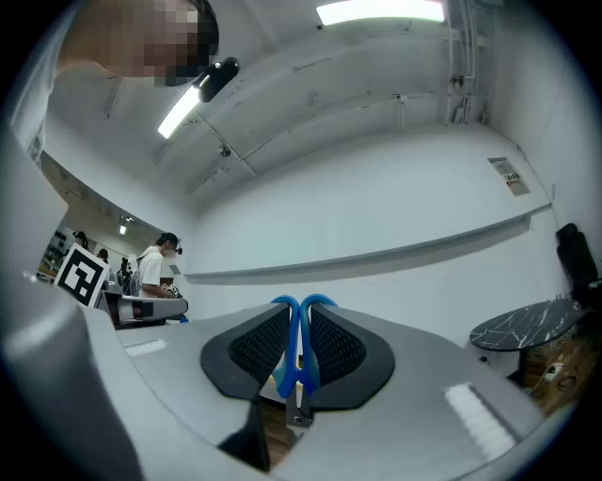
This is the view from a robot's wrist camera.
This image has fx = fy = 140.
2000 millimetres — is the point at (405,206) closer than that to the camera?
Yep.

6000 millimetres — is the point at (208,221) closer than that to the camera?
Yep.

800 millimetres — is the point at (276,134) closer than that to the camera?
Nope.

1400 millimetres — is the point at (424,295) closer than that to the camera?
Yep.

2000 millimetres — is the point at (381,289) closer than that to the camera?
Yep.

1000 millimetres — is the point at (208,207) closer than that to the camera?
Nope.

